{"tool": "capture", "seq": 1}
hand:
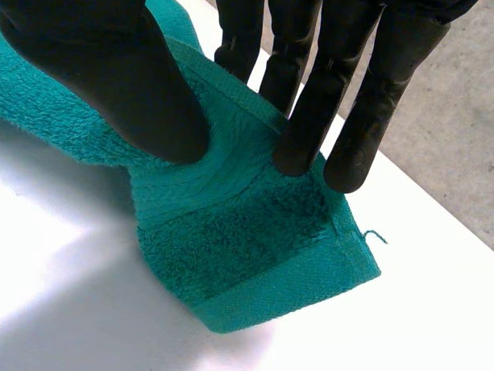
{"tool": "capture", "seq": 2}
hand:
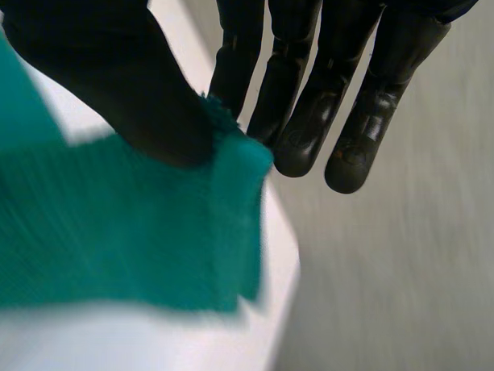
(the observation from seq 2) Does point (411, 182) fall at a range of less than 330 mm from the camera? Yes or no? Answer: No
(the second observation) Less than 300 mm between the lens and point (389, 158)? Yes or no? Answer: No
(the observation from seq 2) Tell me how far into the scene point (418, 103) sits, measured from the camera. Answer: Approximately 522 mm.
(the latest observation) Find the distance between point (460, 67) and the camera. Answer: 480 mm from the camera.
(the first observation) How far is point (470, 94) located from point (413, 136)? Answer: Around 112 mm, point to point.
